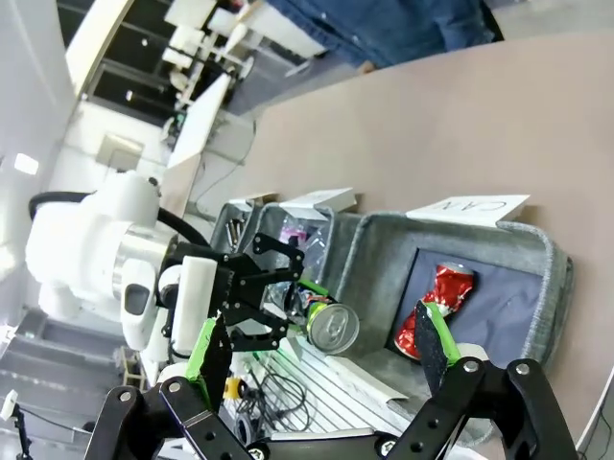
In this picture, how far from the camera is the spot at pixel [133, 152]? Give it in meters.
Depth: 4.996 m.

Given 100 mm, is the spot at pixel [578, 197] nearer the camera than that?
No.

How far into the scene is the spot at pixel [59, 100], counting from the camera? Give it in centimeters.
That's 362.9 cm.

